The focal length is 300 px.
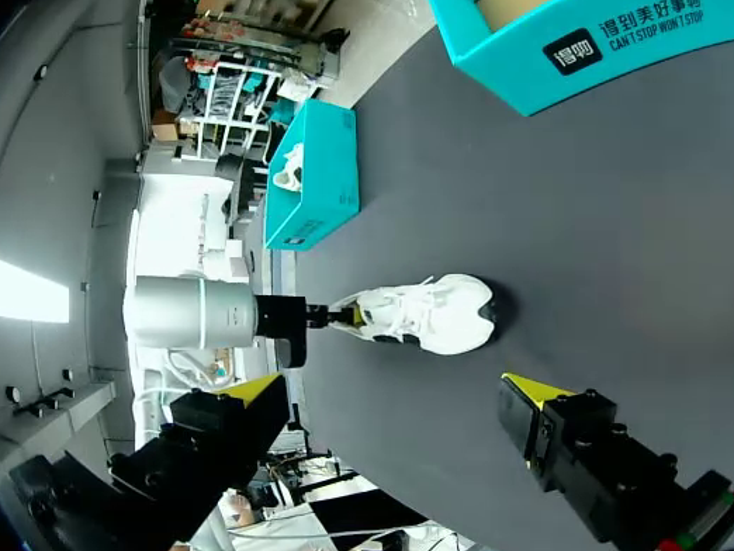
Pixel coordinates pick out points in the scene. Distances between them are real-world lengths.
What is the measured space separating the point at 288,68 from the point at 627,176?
3510 millimetres

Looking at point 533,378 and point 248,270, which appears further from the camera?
point 248,270

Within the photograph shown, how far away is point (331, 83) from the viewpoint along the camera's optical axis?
2.90m

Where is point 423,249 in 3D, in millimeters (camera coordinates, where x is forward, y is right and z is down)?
(473, 92, -42)

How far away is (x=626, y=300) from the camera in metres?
0.21

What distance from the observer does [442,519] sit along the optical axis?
1.315ft

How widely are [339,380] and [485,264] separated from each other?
530 mm

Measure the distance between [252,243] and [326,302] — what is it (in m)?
1.42

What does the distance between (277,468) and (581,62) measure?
2755 mm

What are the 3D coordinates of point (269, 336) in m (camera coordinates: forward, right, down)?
(0.411, -0.144, 0.089)

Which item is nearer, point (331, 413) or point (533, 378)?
point (533, 378)

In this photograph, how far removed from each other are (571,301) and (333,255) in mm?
595

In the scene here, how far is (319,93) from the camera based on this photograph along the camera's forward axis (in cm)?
324.2

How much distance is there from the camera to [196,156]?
4211 mm

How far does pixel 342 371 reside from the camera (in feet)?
2.39

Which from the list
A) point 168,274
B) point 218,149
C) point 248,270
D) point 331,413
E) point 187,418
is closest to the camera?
point 187,418

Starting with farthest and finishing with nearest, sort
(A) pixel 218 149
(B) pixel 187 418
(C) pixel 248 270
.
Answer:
(A) pixel 218 149
(C) pixel 248 270
(B) pixel 187 418

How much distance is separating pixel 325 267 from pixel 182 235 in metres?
4.47

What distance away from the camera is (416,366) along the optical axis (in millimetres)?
483

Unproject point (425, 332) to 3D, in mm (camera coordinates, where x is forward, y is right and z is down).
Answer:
(364, 73, 72)

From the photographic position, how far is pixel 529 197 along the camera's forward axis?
1.009 ft

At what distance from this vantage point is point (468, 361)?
387mm
